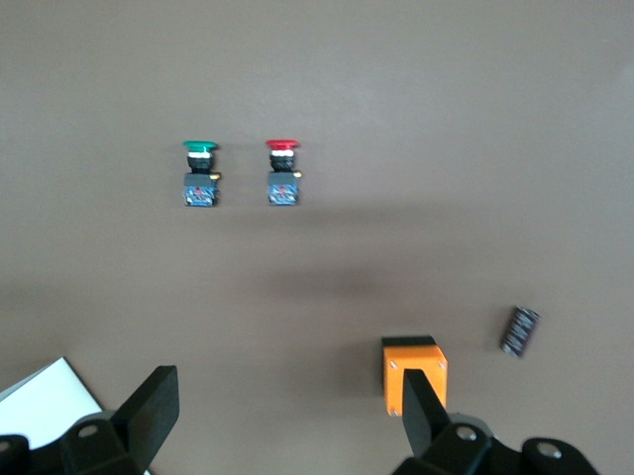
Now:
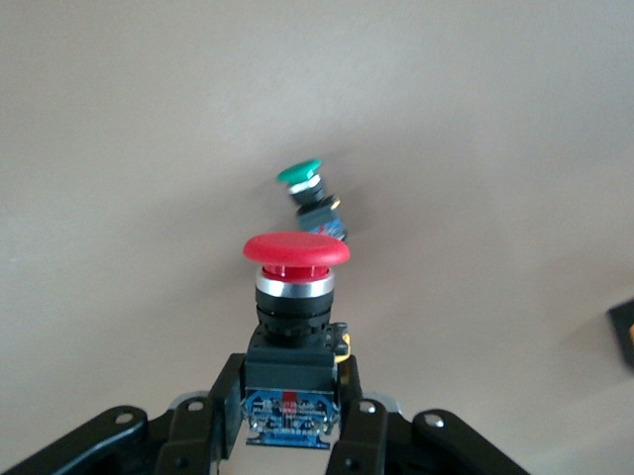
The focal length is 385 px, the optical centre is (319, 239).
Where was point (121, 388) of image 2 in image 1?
[17, 245]
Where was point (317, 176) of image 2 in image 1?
[209, 153]
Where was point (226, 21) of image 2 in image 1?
[193, 29]
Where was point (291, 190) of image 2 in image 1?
[189, 154]
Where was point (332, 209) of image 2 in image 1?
[211, 178]
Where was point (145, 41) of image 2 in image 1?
[136, 18]
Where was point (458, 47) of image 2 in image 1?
[336, 112]
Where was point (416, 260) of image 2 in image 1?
[261, 242]
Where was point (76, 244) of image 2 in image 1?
[31, 129]
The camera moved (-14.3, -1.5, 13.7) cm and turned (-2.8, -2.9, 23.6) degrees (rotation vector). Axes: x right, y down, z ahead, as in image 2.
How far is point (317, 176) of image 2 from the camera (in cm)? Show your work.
Match in image 1: (209, 153)
Lens distortion: small
Without the rotation = (209, 153) rotated by (2.8, 2.9, -23.6) degrees = (200, 182)
Disparity in x = 200 - 317 = -117 px
Pixels from centre = 200 - 319 = -119 px
Depth = (focal length * move right - pixels from centre * move ahead) / disparity = (385 * (-14.3) - (-119) * 13.7) / (-117) = (-5505.5 - (-1630.3)) / (-117) = -3875.2 / (-117) = 33.1 cm
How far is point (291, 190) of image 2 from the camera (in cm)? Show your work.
Match in image 1: (189, 154)
Lens distortion: small
Without the rotation = (189, 154) rotated by (2.8, 2.9, -23.6) degrees = (182, 191)
Disparity in x = 182 - 291 = -109 px
Pixels from centre = 182 - 319 = -137 px
Depth = (focal length * move right - pixels from centre * move ahead) / disparity = (385 * (-14.3) - (-137) * 13.7) / (-109) = (-5505.5 - (-1876.9)) / (-109) = -3628.6 / (-109) = 33.3 cm
